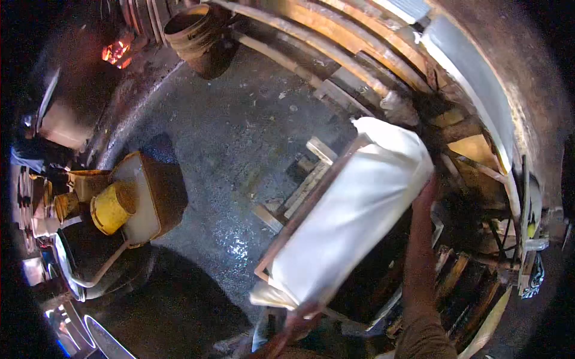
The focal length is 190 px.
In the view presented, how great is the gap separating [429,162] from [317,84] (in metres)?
0.733

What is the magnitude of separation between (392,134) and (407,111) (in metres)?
0.313

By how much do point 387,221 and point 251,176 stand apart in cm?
88.7

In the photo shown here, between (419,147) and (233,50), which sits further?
(233,50)

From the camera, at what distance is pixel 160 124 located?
3.666 ft

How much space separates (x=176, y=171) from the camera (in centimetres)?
111.4

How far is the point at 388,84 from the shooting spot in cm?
99.6

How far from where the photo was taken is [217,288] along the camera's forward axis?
1084mm

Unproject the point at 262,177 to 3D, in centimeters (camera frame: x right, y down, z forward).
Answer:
(-20.0, -2.8, 115.8)

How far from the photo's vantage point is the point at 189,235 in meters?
1.074

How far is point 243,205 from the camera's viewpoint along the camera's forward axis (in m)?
1.135

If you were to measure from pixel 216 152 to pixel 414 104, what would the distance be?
1.202m

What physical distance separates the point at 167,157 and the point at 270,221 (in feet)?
3.252

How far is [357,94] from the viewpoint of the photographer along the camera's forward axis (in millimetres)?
902

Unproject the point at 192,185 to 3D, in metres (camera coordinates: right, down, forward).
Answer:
(-0.683, 0.027, 1.107)

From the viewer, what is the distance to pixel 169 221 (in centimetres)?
108.2

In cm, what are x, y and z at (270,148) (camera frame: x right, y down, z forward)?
(-14.8, -21.4, 117.1)

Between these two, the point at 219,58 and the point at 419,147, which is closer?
the point at 419,147

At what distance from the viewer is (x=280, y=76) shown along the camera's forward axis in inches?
46.82

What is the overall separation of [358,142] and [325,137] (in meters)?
0.640

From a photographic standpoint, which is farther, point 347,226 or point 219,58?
point 219,58
